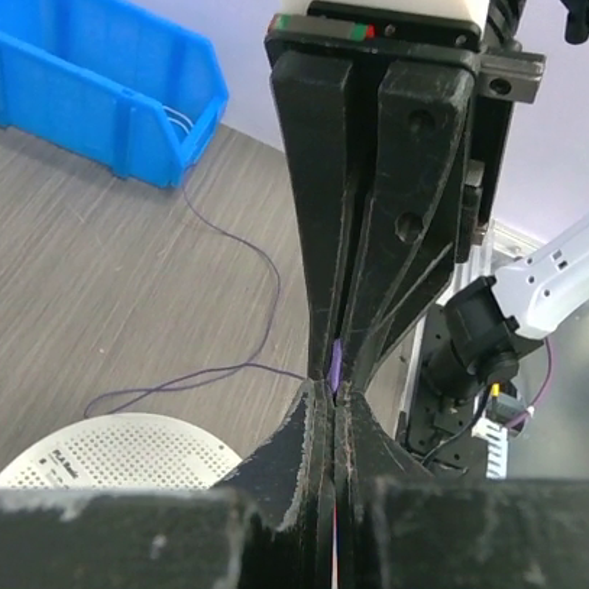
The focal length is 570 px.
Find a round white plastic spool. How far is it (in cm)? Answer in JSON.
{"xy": [126, 450], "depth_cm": 40.6}
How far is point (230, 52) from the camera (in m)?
0.720
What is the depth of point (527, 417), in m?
0.645
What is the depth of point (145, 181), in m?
0.636
